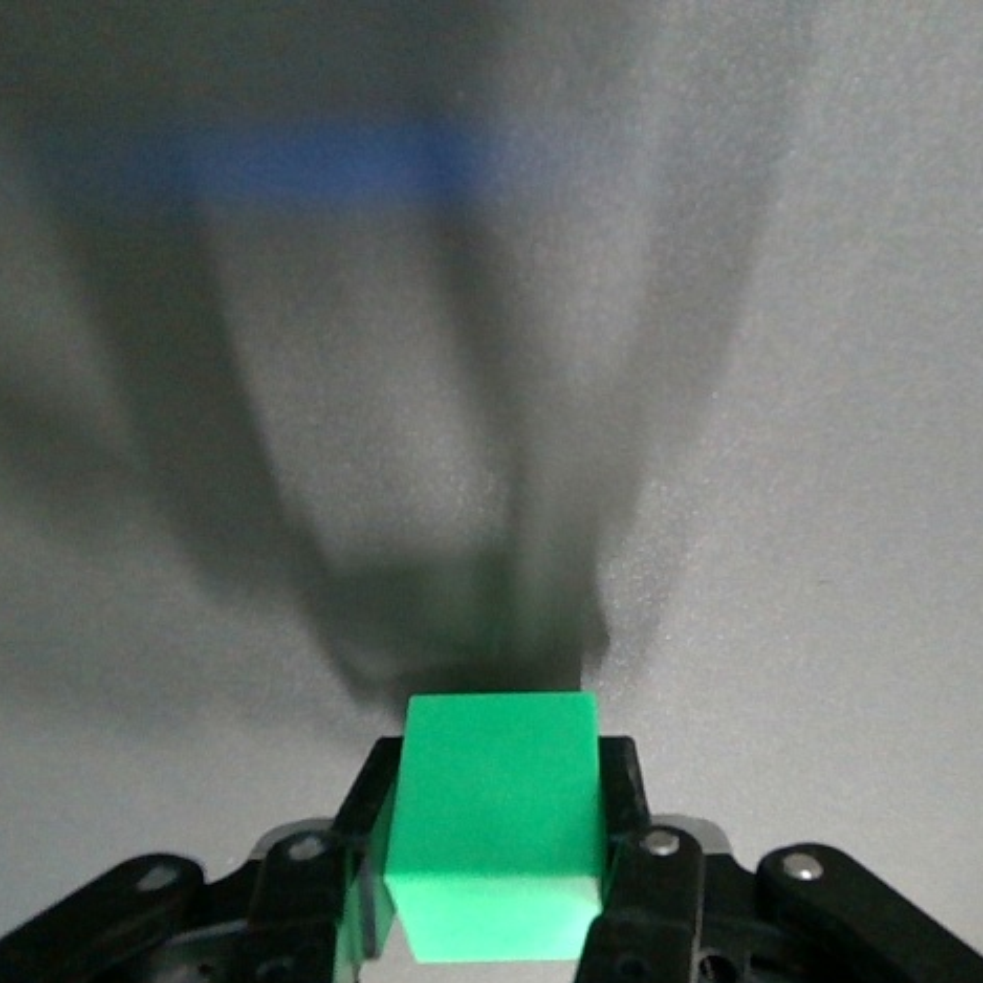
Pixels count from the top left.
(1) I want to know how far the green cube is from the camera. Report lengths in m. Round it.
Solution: 0.12 metres
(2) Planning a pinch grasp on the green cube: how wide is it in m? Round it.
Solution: 0.03 metres
